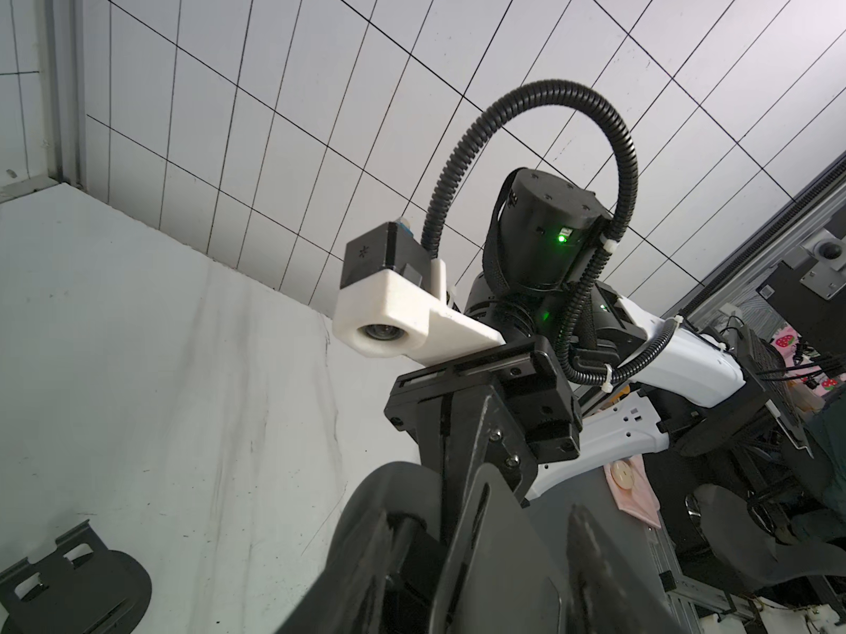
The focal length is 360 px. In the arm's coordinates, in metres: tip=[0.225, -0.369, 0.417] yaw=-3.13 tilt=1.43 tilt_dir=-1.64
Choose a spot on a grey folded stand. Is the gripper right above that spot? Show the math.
Grey folded stand: pixel (76, 583)
Going straight down, the gripper lands at: (420, 558)
Offset right in the picture ~ -0.148 m
Offset up in the picture ~ 0.071 m (measured parallel to the ground, though from here the point appears below the landing spot)
Picture right, in the arm's axes = (cos(yaw), sin(yaw)) = (cos(-3.13), sin(-3.13)) = (-1.000, -0.012)
Picture up, in the arm's axes = (-sin(yaw), cos(yaw)) = (0.012, -1.000)
Move = offset right * picture right + offset up * picture up = -0.148 * (-1.000, -0.012) + 0.071 * (0.012, -1.000) = (0.149, -0.069) m
Goal = tip + move = (0.225, -0.369) + (0.149, -0.069) = (0.374, -0.438) m
Length of the move = sqrt(0.149**2 + (-0.069)**2) = 0.164 m
Lined up (within 0.02 m)? 0.164 >= 0.02, so no
